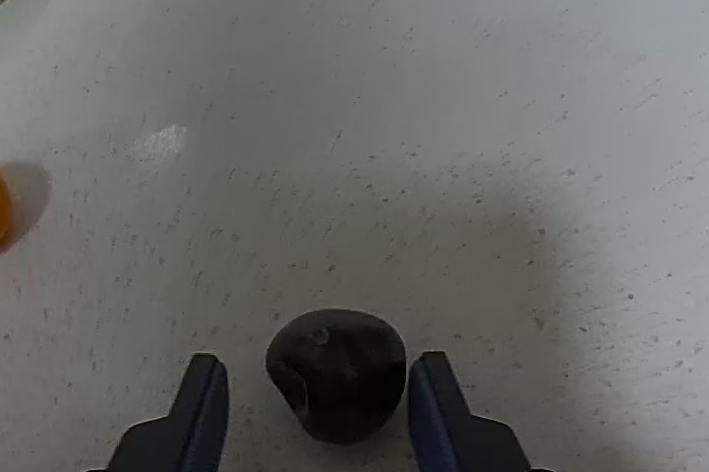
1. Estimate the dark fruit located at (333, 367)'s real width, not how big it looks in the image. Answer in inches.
The dark fruit located at (333, 367): about 1.0 inches.
